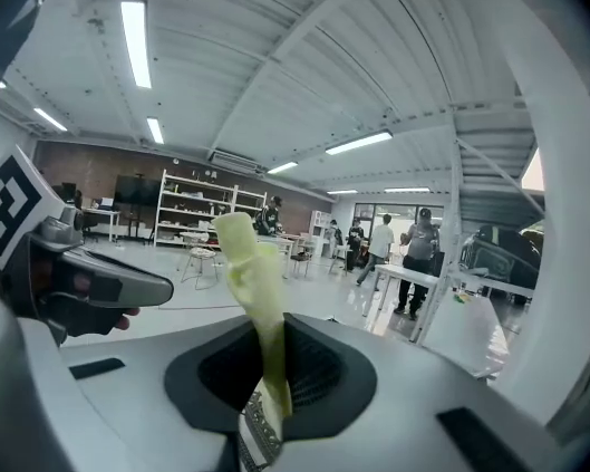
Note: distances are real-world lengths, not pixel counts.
If I drew a straight line from the spot at (176, 132) to the spot at (154, 176), how long would it be? Answer: 4.6 feet.
Find the distance between the spot at (226, 161) and the camera. Answer: 13.9 feet.
Work out how far the spot at (377, 162) is from the camera's viewpoint. Answer: 12.1 feet.
Tell me how far into the scene the spot at (253, 83) sits, measured from the camera. Answer: 5.1 feet.
please estimate depth for the spot at (154, 176) Answer: 11.2 feet.
Distance from camera to the spot at (326, 272): does it exceed 30 feet? Answer: Nope.
If you measured straight from the spot at (253, 83) to the spot at (377, 162) with a ruler, what would you get? Answer: 10.7 feet.
How far into the scene is the spot at (274, 214), counting from the camera? Answer: 11.6 feet.
